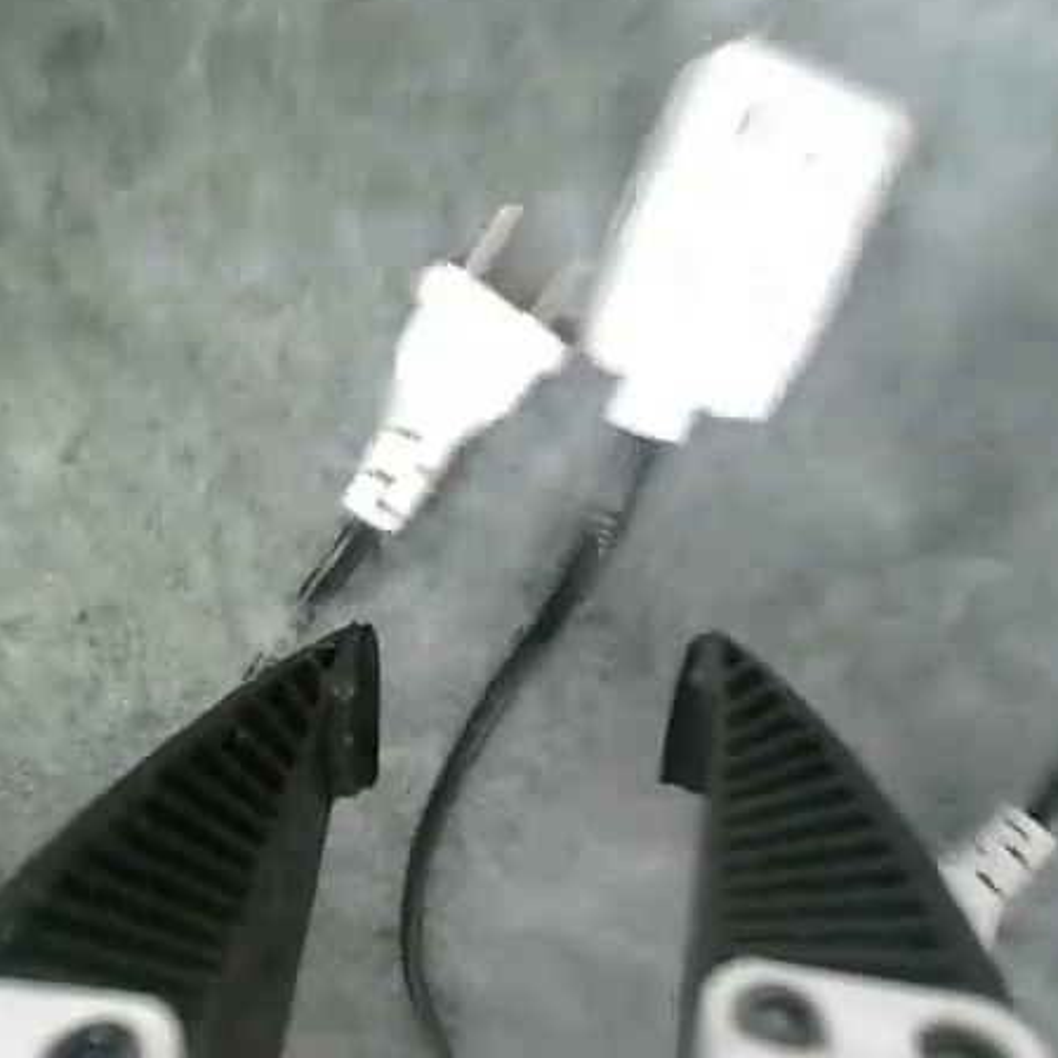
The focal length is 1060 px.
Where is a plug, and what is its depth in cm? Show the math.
Position in the image: (458, 361)
Endpoints: (403, 328), (496, 421)
Size in the image = sqrt((496 - 403)^2 + (421 - 328)^2) = 132 px
Physical size: about 2.1 cm
Depth = focal length * physical size / size in the image = 1060 * 2.1 / 132 = 16.9 cm
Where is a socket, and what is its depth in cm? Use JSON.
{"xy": [743, 232], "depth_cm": 15.3}
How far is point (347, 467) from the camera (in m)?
0.172
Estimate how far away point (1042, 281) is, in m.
0.177
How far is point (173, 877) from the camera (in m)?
0.089
